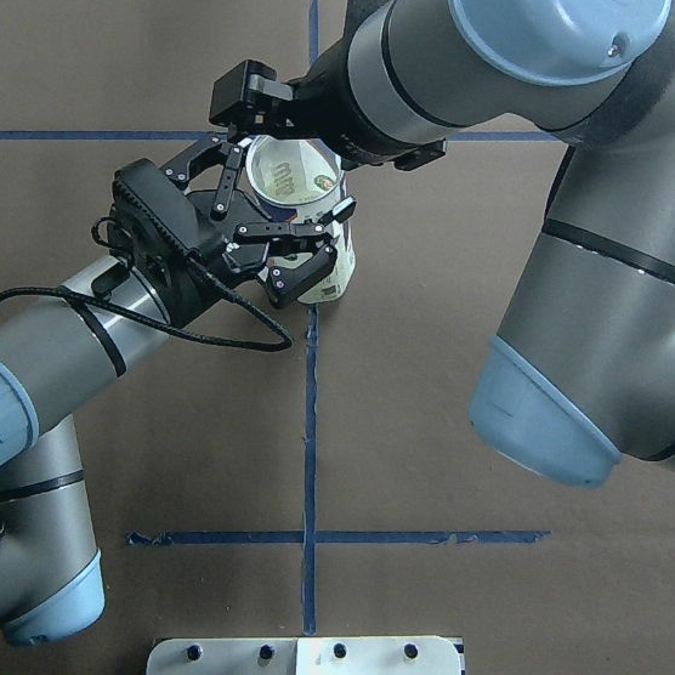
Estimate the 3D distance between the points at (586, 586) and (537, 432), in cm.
44.1
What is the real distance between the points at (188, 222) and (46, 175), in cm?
40.9
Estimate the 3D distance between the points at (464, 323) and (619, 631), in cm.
29.8
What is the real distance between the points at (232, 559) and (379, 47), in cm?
51.7
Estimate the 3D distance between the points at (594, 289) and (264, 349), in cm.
48.0
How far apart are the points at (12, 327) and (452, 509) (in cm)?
42.5
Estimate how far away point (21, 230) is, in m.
0.857
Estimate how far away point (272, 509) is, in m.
0.765
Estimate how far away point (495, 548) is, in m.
0.755
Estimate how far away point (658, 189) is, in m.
0.371
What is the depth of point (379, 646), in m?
0.712
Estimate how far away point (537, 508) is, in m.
0.766
